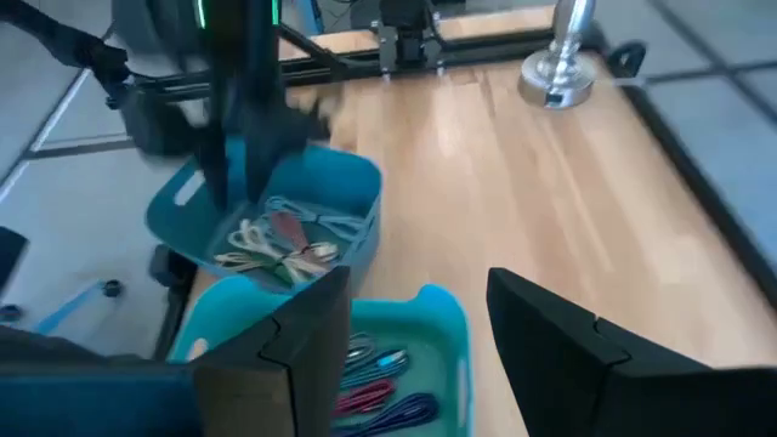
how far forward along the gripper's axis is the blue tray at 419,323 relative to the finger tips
In the gripper's forward direction, the gap from the tips to the blue tray at 419,323 measures 287 mm.
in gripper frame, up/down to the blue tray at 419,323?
Measured in the wrist cam image, the blue tray at 419,323's vertical distance from the end effector's aim line is 220 mm down.
